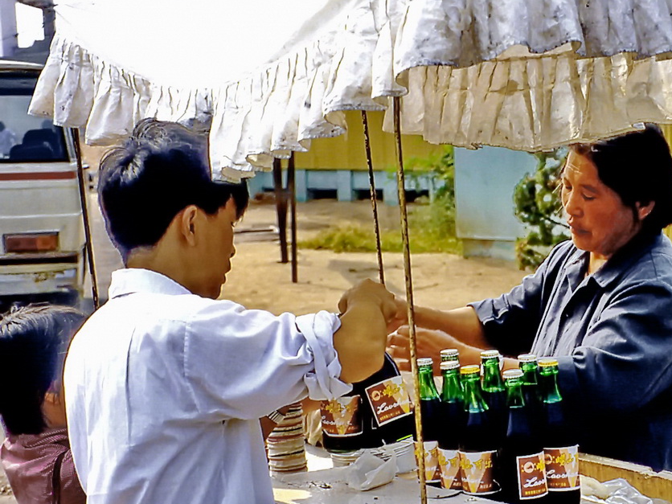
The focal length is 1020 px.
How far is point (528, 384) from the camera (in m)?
2.57
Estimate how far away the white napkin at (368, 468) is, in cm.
242.8
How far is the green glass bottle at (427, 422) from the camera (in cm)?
262.9
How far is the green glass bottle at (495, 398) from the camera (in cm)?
255.9
